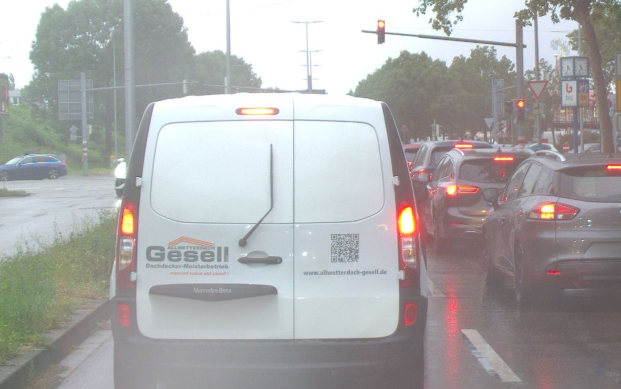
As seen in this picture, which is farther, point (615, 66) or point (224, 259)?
point (615, 66)

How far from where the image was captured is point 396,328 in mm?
8745

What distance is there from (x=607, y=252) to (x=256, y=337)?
651cm

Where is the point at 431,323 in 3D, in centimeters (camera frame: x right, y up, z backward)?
(65, -68, -875)

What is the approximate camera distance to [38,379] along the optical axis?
32.9ft

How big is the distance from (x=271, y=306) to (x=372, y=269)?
1.88 ft

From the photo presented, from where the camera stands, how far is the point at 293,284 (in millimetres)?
8718

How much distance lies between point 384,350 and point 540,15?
4908 centimetres

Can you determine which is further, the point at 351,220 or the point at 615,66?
the point at 615,66

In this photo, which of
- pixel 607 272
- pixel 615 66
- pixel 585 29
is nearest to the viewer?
pixel 607 272

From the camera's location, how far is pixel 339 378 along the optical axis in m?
8.66

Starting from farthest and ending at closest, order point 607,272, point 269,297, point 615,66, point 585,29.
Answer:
point 615,66 → point 585,29 → point 607,272 → point 269,297

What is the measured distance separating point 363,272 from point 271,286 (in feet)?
1.64

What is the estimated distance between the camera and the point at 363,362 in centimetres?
866

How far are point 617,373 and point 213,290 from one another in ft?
22.1

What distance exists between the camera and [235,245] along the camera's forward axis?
28.6 feet

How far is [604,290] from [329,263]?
7252 mm

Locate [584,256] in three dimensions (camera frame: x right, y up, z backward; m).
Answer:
(2.44, -0.55, -14.54)

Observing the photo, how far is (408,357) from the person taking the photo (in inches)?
342

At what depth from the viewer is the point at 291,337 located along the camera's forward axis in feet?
28.5

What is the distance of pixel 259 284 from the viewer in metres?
8.72

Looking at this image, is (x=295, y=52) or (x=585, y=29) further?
(x=585, y=29)

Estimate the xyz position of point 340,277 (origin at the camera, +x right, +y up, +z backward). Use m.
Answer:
(0.16, -0.44, -8.73)
